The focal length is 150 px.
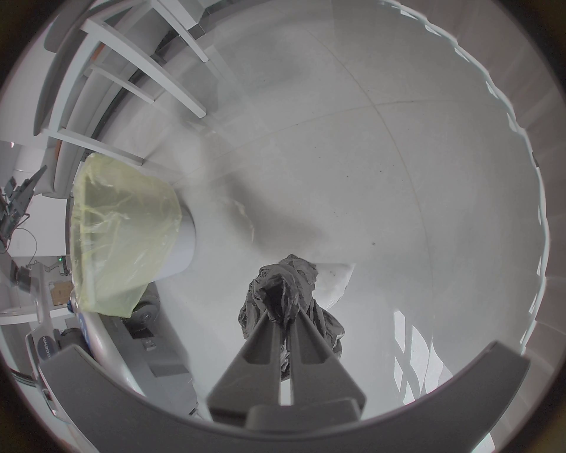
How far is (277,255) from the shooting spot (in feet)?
1.115
